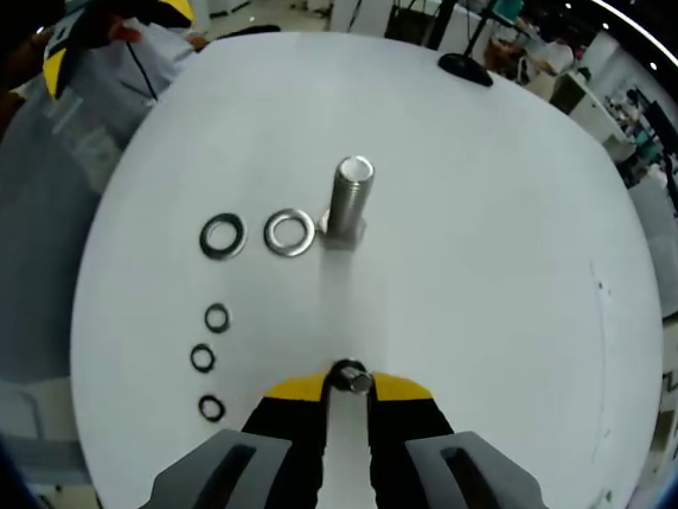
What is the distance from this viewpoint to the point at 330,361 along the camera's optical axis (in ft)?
0.455

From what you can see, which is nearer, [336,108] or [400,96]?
[336,108]

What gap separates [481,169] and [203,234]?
0.261 metres

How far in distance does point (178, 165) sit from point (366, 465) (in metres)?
0.275

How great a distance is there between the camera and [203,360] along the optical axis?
12.9 cm

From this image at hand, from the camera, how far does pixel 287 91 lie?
23.4cm

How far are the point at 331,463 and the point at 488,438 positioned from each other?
0.383 feet

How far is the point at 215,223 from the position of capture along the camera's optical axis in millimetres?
165

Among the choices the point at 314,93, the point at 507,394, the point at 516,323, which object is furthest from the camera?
the point at 314,93

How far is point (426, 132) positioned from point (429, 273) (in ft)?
0.509

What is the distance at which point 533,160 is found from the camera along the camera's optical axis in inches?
9.87

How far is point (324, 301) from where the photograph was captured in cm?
15.2

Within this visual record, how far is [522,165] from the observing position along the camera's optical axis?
239mm

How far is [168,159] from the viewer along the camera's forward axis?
0.609 feet

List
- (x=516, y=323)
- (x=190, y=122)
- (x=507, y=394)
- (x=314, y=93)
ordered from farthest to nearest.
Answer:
1. (x=314, y=93)
2. (x=190, y=122)
3. (x=516, y=323)
4. (x=507, y=394)

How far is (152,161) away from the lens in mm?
184

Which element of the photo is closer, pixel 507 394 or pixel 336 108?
pixel 507 394

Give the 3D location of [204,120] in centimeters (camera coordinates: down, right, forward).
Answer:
(-14.2, -14.0, 20.9)

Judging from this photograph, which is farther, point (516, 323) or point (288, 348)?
point (516, 323)

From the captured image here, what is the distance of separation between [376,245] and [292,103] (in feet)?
0.578

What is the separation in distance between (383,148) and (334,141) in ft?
0.143

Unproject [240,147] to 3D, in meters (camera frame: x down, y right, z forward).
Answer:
(-0.094, -0.087, 0.195)

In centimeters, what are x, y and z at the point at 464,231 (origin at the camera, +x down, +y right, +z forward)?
(-1.9, 10.1, 18.5)
